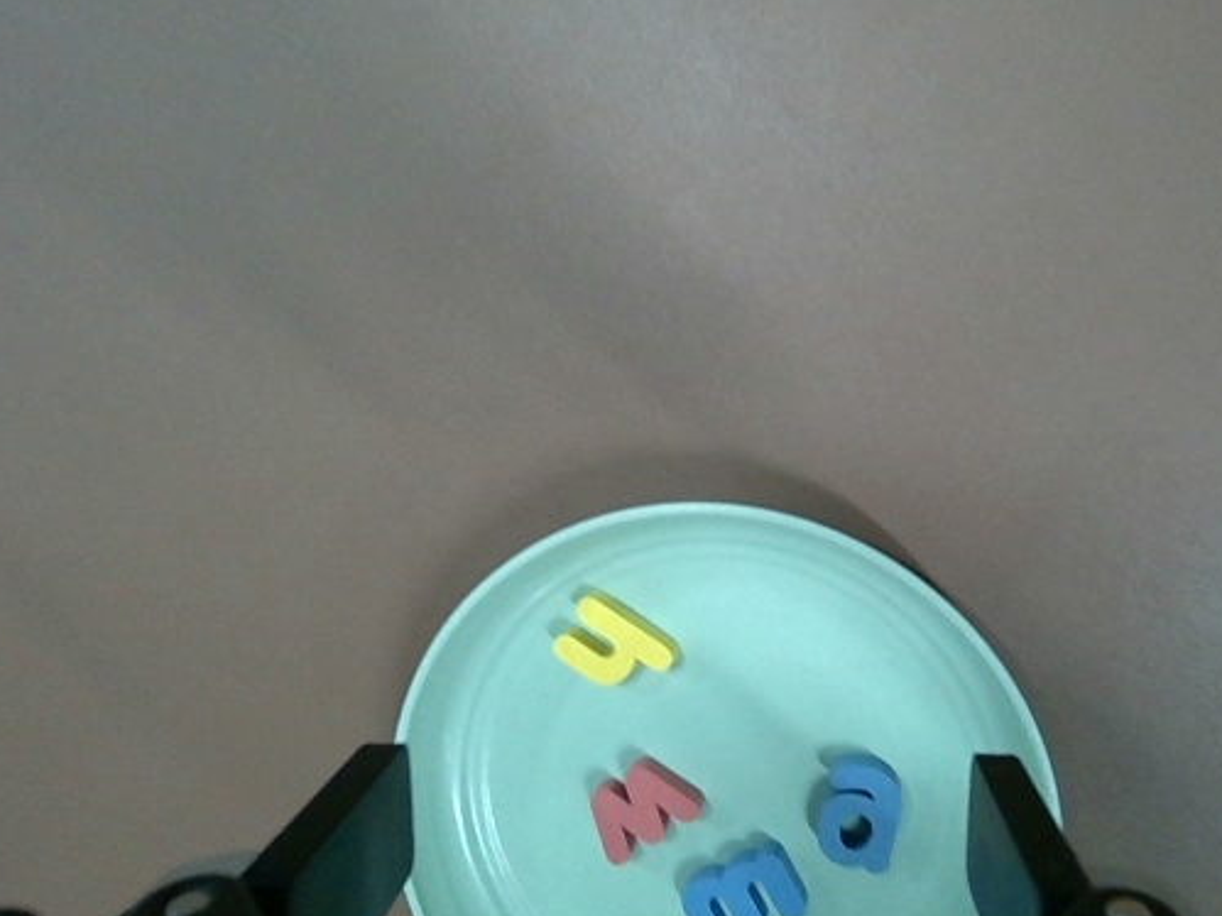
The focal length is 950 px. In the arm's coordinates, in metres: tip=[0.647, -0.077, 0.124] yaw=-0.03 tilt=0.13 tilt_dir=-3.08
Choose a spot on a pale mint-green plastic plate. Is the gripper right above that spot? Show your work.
Pale mint-green plastic plate: pixel (824, 652)
Going straight down, the gripper lands at: (773, 603)
Gap right in the picture: about 0.015 m
Gap up in the picture: about -0.016 m
Picture right, in the arm's axes = (cos(yaw), sin(yaw)) = (cos(-0.03), sin(-0.03)) = (1.000, -0.030)
Picture up, in the arm's axes = (-sin(yaw), cos(yaw)) = (0.030, 1.000)
Move = gap right * picture right + gap up * picture up = 0.015 * (1.000, -0.030) + (-0.016) * (0.030, 1.000) = (0.015, -0.016) m
Goal = tip + move = (0.647, -0.077) + (0.015, -0.016) = (0.662, -0.093) m
Distance to move = sqrt(0.015^2 + (-0.016)^2) = 0.022 m
Lined up (within 0.02 m)? 0.022 >= 0.02, so no
